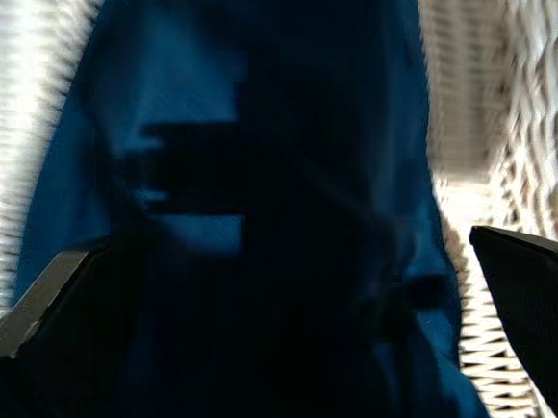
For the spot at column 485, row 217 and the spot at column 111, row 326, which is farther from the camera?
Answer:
The spot at column 485, row 217.
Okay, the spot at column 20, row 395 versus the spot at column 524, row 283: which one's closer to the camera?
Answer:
The spot at column 20, row 395.
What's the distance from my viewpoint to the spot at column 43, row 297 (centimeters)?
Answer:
6.7 cm.
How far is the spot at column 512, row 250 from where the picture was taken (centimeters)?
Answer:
8.5 cm.
